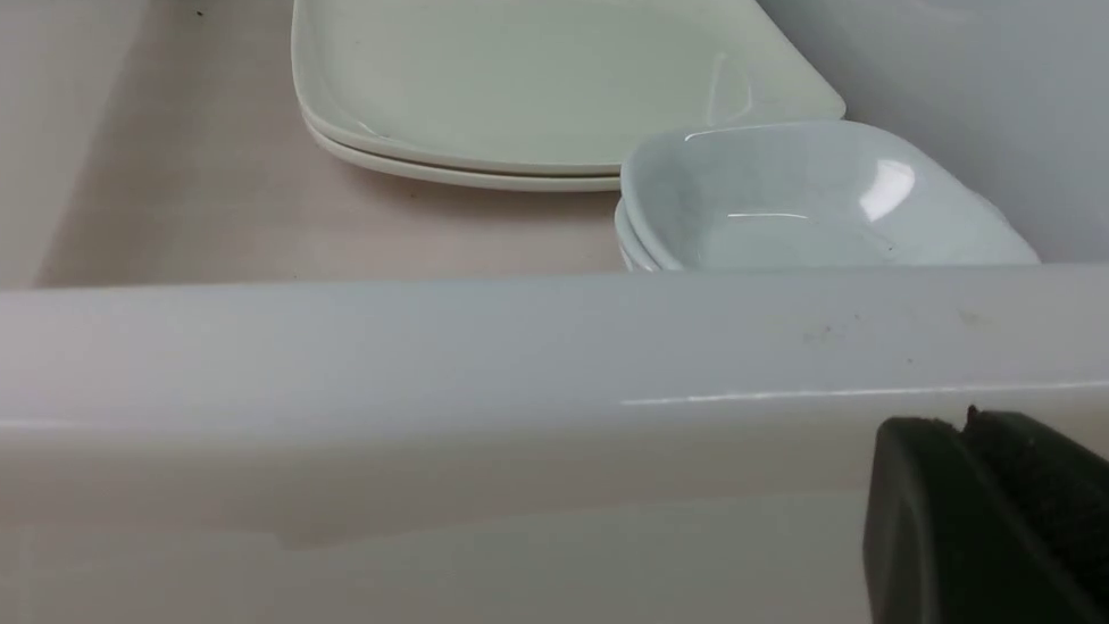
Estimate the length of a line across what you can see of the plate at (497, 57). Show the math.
Physical span ≈ 24.2 cm
Edges: (292, 50), (807, 62)
Span in pixels = √((807 − 292)² + (62 − 50)²) = 515 px
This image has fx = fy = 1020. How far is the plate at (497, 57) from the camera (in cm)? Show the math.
Depth = focal length × physical span / span in pixels = 1020 × 24.2 / 515 = 47.9 cm
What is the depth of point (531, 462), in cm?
13.7
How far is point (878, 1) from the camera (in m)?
0.459
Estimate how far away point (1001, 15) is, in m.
0.381
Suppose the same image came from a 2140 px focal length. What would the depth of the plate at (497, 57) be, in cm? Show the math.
Depth = focal length × physical span / span in pixels = 2140 × 24.2 / 515 = 100.6 cm
